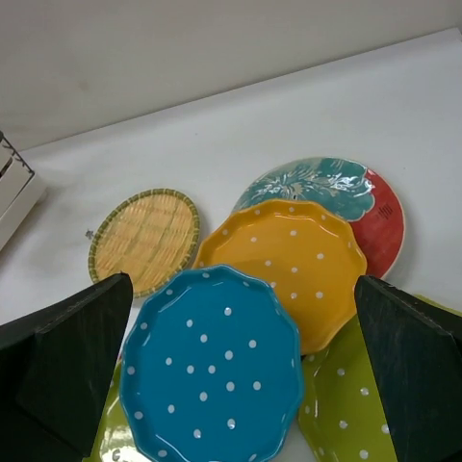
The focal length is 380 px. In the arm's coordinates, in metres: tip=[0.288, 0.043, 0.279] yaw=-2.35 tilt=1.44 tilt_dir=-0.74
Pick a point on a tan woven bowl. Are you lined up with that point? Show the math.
Tan woven bowl: at (146, 240)
Going straight down, the gripper lands at: (327, 396)
Gap right in the image ≈ -0.232 m
Gap up in the image ≈ 0.223 m
Image right, in the arm's axes = (cos(yaw), sin(yaw)) = (cos(-2.35), sin(-2.35)) = (-0.703, -0.711)
Image up, in the arm's axes = (-sin(yaw), cos(yaw)) = (0.711, -0.703)
Move = gap right × image right + gap up × image up = -0.232 × (-0.703, -0.711) + 0.223 × (0.711, -0.703) = (0.322, 0.008) m
New position = tip + move = (0.288, 0.043) + (0.322, 0.008) = (0.610, 0.051) m
Distance to move = √(0.322² + 0.008²) = 0.322 m
Lined up (within 0.02 m)? 0.322 ≥ 0.02, so no
